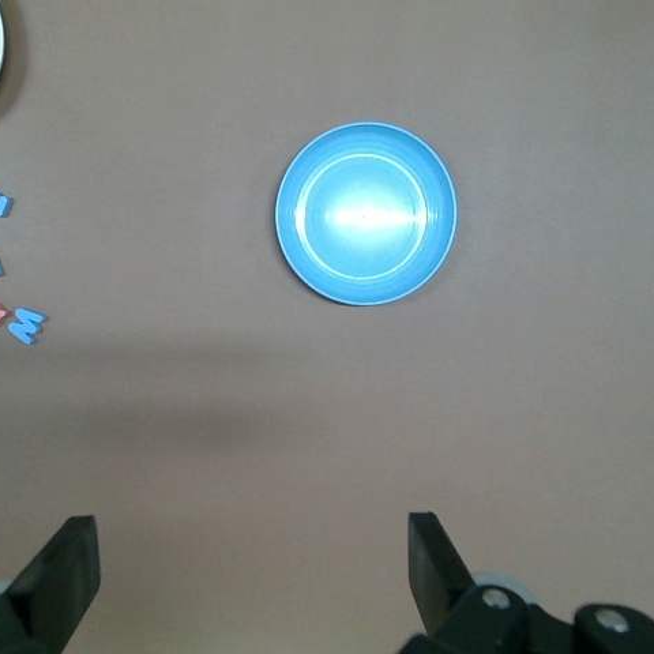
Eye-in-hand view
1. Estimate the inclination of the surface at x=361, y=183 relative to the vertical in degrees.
around 89°
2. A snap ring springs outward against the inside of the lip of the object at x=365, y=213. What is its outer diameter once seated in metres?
around 0.185 metres
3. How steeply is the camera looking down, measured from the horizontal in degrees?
around 83°
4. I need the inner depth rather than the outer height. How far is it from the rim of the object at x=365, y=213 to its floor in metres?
around 0.018 metres
